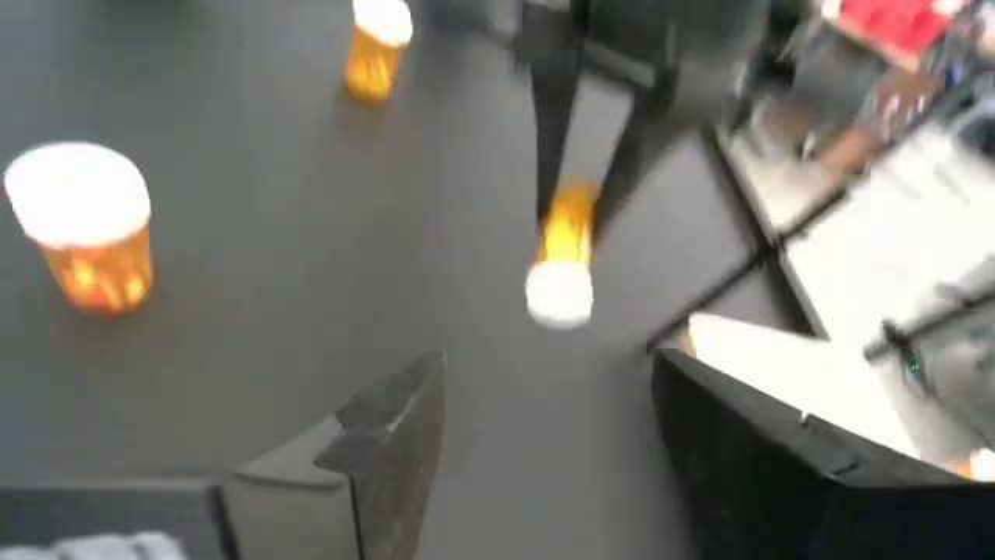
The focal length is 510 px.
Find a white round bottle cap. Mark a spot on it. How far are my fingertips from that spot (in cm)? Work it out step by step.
Where the fingertips would meet: pixel (549, 368), depth: about 10.9 cm
White round bottle cap: pixel (384, 28), depth: about 38.8 cm
Forward = object depth - fingertip depth = 38.8 - 10.9 = 27.9 cm
Right of the fingertips: about -10.0 cm
Down from the fingertips: about -21.4 cm
Straight-line distance = sqrt(forward^2 + right^2 + down^2) = sqrt(27.9^2 + (-10.0)^2 + (-21.4)^2) = 36.6 cm
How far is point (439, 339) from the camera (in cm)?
31.7
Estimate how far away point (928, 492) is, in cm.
4.5
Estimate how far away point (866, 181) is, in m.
3.476
